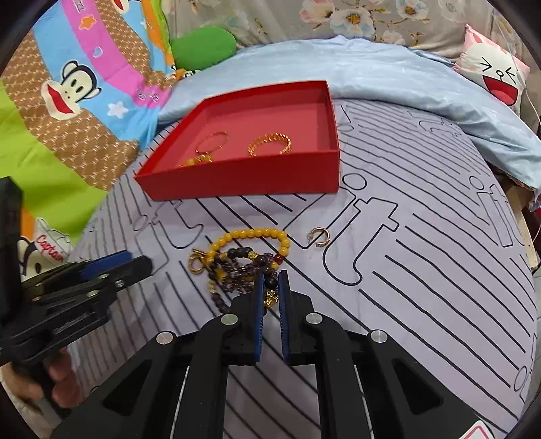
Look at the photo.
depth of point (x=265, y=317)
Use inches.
5.7
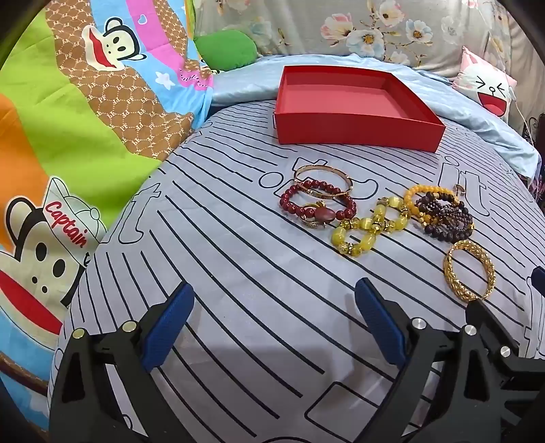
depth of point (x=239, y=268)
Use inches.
5.8
